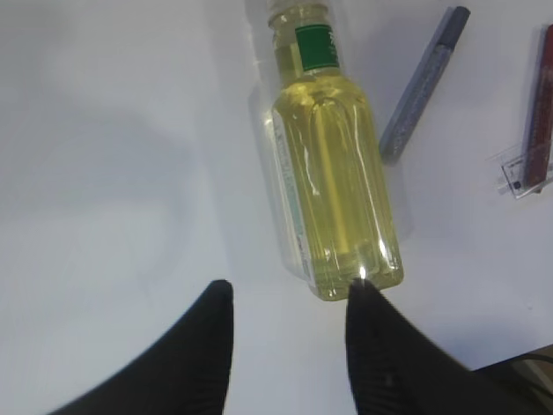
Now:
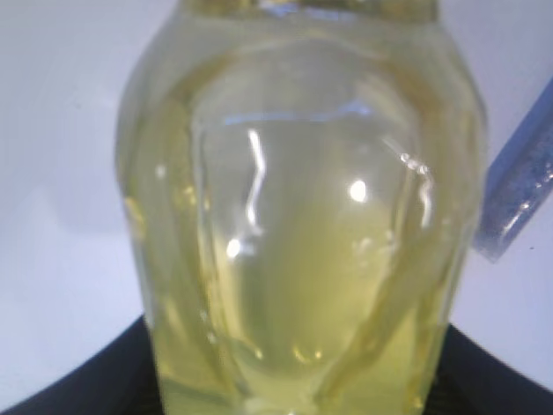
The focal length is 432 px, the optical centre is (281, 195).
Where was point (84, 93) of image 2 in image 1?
[195, 86]
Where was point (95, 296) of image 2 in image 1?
[186, 198]
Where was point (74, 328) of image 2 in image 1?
[170, 219]
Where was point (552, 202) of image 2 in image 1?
[414, 142]
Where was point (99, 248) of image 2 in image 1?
[192, 169]
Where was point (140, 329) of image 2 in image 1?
on the gripper
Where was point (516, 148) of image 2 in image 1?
[395, 116]
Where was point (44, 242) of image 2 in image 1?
[161, 165]
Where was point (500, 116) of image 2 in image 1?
[386, 102]
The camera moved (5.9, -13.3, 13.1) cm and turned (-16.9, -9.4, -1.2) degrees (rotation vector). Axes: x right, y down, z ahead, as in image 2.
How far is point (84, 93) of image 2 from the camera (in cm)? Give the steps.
Same point in image 1: (195, 86)
Lens distortion: small
Corrected for the turn = (195, 86) rotated by (16.9, 9.4, 1.2) degrees = (265, -63)
Parallax in x = 265 - 84 = 181 px
Pixels from centre = 265 - 281 = -16 px
Depth = (focal length × move right - pixels from centre × move ahead) / parallax = (432 × 5.9 - (-16) × 13.1) / 181 = (2548.8 - (-209.6)) / 181 = 2758.4 / 181 = 15.2 cm
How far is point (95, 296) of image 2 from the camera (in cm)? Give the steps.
Same point in image 1: (186, 198)
Lens distortion: small
Corrected for the turn = (186, 198) rotated by (16.9, 9.4, 1.2) degrees = (258, 67)
Parallax in y = 67 - 296 = -229 px
Pixels from centre = 67 - 195 = -128 px
Depth = (focal length × move down - pixels from centre × move ahead) / parallax = (432 × (-13.3) - (-128) × 13.1) / (-229) = (-5745.6 - (-1676.8)) / (-229) = -4068.8 / (-229) = 17.8 cm
